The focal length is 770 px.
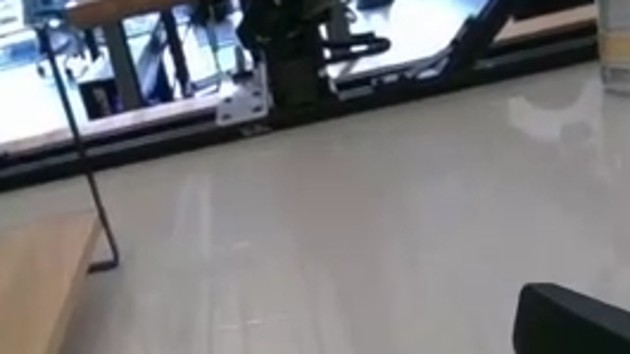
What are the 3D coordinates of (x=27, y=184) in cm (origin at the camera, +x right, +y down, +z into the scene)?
(-29.3, 0.7, 74.7)

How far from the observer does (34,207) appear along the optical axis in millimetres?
690

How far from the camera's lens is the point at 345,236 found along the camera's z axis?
544mm

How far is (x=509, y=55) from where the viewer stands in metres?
0.78

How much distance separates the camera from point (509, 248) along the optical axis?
1.629ft

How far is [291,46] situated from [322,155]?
114 millimetres

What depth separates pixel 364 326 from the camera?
0.44m

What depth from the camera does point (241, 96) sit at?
0.81 metres

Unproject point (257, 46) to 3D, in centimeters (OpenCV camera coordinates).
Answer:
(-5.7, -12.4, 73.7)

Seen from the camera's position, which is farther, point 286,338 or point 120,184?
point 120,184

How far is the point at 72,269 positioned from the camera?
18.02 inches

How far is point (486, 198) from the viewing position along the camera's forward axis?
563 millimetres

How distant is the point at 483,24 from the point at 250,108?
0.23m

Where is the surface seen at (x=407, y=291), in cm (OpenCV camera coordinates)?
(5.1, 6.7, 46.8)

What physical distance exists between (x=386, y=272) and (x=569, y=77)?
0.36 metres

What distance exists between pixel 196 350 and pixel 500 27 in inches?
18.38

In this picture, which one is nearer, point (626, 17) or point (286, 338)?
point (286, 338)

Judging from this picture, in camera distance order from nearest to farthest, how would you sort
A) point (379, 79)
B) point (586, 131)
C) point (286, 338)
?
point (286, 338)
point (586, 131)
point (379, 79)

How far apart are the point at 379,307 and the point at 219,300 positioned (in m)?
0.10

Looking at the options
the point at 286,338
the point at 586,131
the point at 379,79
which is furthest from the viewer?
the point at 379,79

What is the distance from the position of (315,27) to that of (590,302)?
2.092ft

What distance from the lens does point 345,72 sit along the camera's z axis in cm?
77.1
